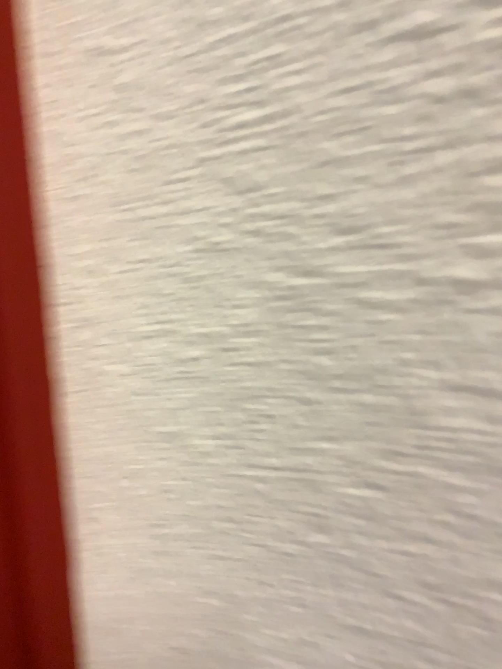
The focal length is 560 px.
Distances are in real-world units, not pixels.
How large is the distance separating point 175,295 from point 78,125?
3.9 inches

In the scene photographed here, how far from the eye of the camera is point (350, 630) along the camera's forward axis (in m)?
0.17

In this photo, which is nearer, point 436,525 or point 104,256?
point 436,525

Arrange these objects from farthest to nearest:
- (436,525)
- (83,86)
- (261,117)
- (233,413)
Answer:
(83,86) → (233,413) → (261,117) → (436,525)

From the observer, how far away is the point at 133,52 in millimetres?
245

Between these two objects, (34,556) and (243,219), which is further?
(34,556)

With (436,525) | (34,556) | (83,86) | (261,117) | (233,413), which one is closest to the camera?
(436,525)

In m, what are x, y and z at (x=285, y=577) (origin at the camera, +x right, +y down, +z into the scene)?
(0.01, 0.09, 0.21)

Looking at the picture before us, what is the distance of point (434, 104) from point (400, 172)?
23 millimetres

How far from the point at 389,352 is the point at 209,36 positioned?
0.14 m

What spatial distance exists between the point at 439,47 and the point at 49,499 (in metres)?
0.32

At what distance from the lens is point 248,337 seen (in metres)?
0.22

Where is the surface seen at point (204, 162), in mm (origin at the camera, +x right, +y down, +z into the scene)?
(-18, -63, 214)

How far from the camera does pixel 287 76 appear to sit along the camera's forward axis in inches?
7.7

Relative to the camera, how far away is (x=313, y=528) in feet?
0.64

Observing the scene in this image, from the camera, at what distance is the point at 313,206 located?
0.65 feet

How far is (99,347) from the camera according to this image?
0.93 feet

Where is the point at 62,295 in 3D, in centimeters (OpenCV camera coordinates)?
(-10, -2, 31)

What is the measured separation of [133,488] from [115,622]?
0.07 metres

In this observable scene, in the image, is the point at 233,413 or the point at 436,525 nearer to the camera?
the point at 436,525

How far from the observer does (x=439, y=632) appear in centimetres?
15

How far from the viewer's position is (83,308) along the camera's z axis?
29cm

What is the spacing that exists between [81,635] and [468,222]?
0.31 metres
